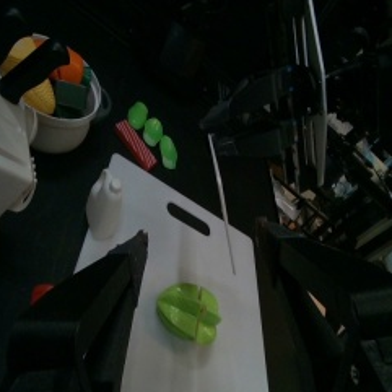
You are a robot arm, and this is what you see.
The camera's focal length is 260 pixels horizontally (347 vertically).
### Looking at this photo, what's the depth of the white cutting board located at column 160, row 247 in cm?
34.9 cm.

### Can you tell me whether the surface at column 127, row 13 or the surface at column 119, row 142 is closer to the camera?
The surface at column 119, row 142.

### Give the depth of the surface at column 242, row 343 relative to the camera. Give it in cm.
35.5 cm.

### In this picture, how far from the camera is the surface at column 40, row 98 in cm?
27.2 cm.

